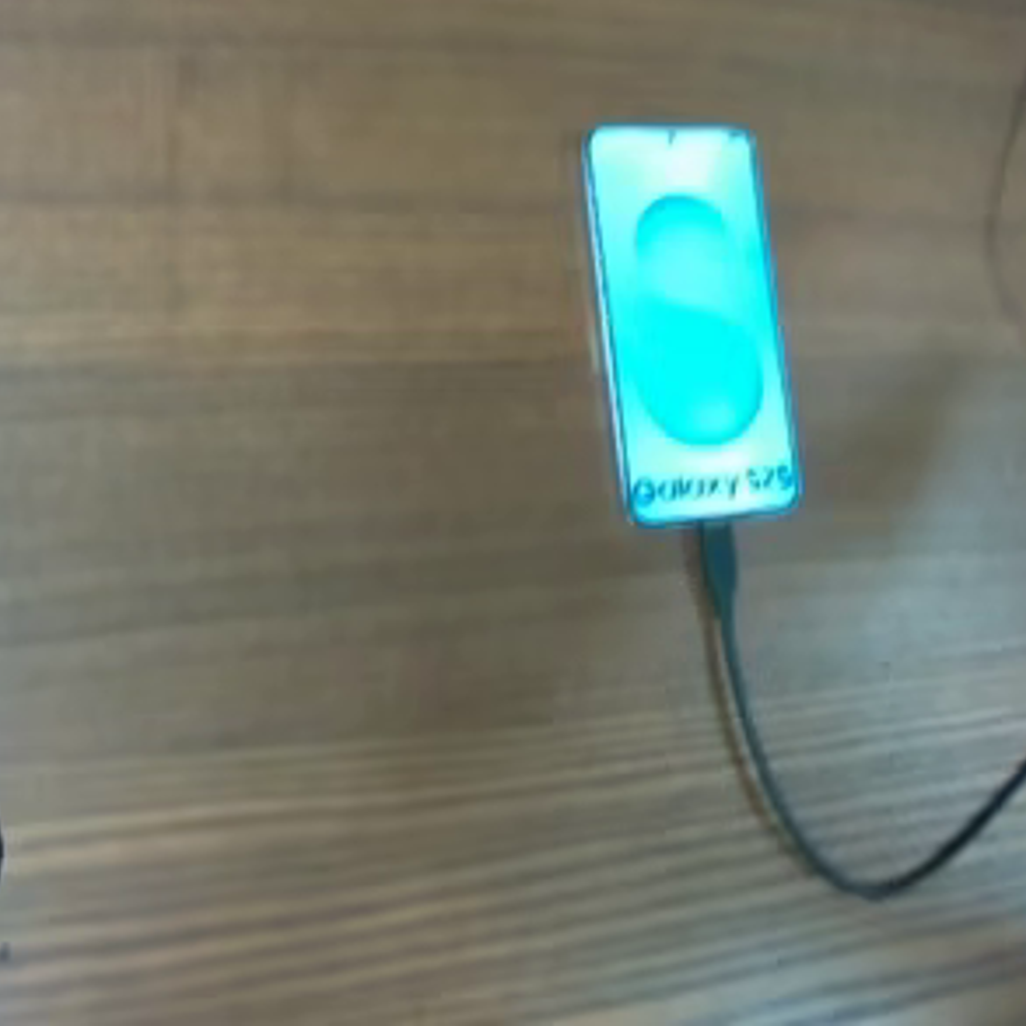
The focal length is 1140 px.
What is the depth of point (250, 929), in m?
0.342
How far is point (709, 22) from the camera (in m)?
0.447
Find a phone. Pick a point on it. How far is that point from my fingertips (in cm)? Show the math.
Where the fingertips would meet: at (544, 800), depth: about 9.5 cm
Phone: at (674, 187), depth: about 42.1 cm
Ahead = object depth - fingertip depth = 42.1 - 9.5 = 32.6 cm
Right of the fingertips: about 4.5 cm
Down from the fingertips: about -11.2 cm
Straight-line distance = sqrt(ahead^2 + right^2 + down^2) = sqrt(32.6^2 + 4.5^2 + (-11.2)^2) = 34.8 cm
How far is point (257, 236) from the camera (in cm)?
37.2
